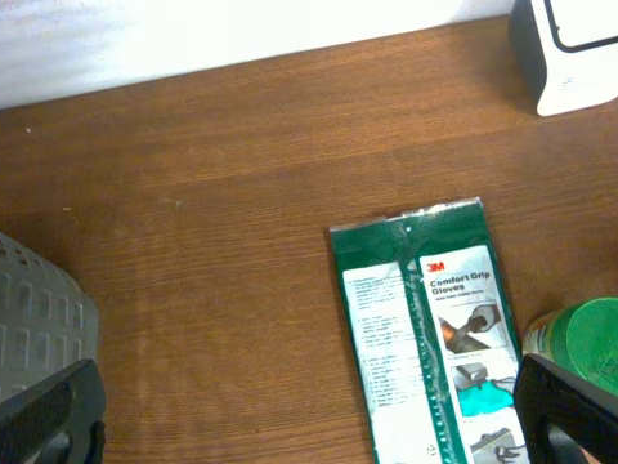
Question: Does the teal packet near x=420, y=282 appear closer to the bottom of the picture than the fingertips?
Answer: no

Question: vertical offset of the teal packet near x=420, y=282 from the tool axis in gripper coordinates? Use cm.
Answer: 12.9 down

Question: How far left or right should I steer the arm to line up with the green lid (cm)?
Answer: 20.0 right

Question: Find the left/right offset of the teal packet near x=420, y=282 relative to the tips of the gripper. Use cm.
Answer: 9.6 right

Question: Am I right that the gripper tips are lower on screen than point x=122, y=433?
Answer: no

